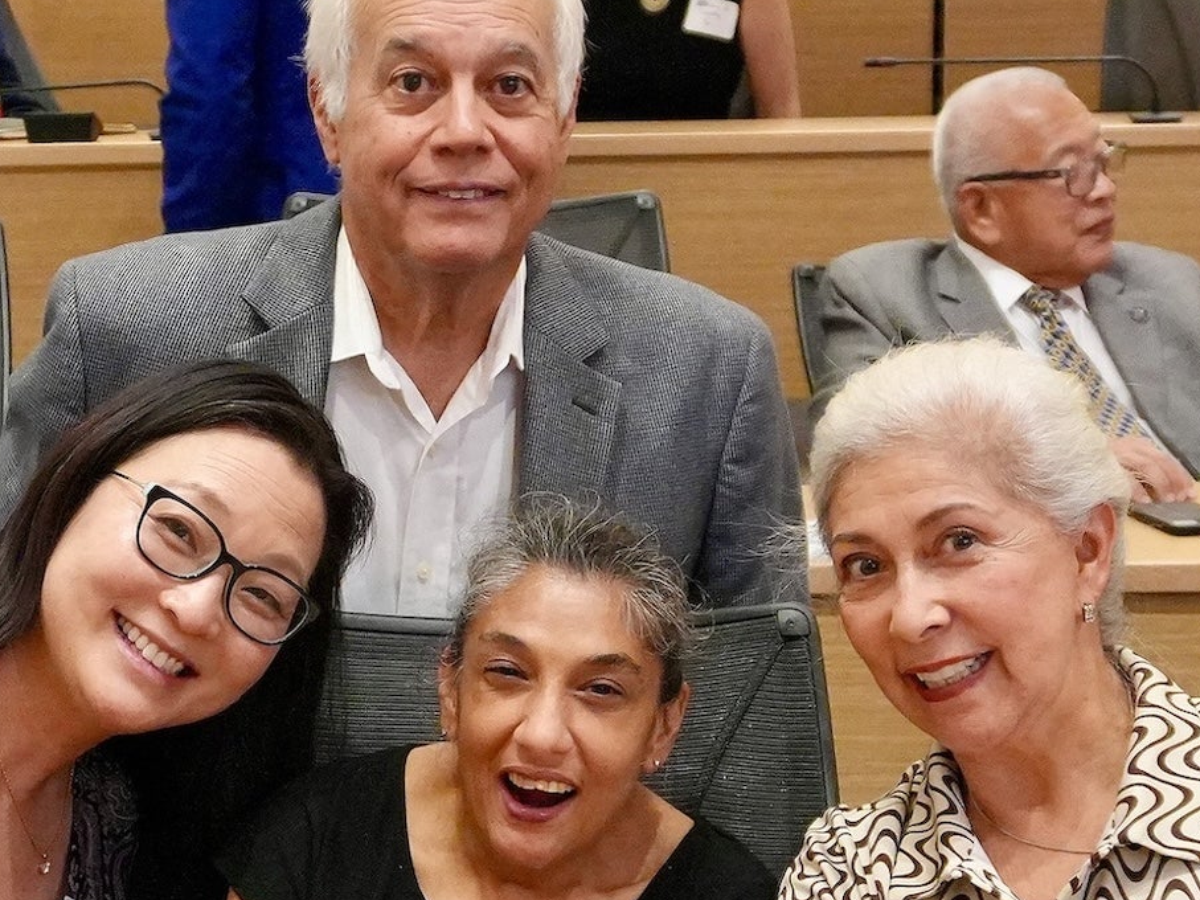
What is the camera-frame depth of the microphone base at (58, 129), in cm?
394.5
